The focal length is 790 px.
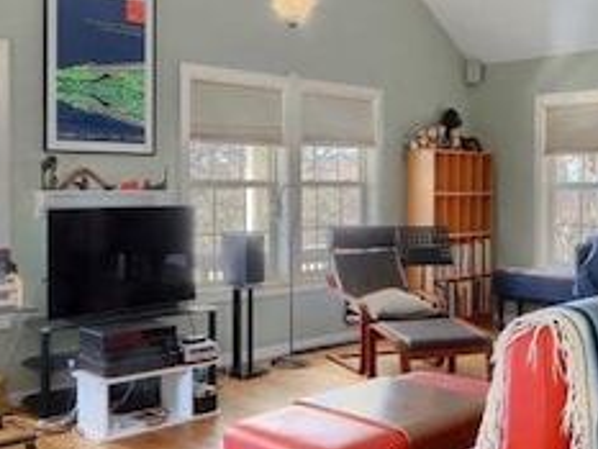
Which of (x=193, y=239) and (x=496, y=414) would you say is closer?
(x=496, y=414)

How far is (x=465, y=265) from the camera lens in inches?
268

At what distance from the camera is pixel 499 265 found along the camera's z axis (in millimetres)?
7057

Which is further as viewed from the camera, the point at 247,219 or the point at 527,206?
the point at 527,206

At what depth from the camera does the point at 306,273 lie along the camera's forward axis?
233 inches

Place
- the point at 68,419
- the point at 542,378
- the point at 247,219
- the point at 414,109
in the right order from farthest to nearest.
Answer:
the point at 414,109 > the point at 247,219 > the point at 68,419 > the point at 542,378

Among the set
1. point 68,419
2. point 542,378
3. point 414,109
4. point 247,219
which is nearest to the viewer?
point 542,378

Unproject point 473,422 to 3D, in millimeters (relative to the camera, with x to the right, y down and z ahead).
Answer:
(614, 691, 2735)

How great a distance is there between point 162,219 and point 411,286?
7.51 ft

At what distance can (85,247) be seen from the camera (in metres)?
4.25

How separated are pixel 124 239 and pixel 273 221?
5.03 feet

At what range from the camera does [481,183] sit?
22.8 ft

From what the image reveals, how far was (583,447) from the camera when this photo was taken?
1460mm

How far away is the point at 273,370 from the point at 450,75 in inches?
128

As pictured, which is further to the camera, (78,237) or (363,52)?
(363,52)

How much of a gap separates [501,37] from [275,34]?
2.19 metres

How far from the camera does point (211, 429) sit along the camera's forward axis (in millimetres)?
4107

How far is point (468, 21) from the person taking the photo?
21.8ft

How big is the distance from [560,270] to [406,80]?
202 cm

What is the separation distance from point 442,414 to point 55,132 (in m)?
2.84

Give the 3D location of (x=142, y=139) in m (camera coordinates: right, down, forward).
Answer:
(-0.96, -0.52, 4.88)

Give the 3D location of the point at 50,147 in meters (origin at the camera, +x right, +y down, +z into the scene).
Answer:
(-1.40, -0.44, 4.50)

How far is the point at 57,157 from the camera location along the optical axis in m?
4.55
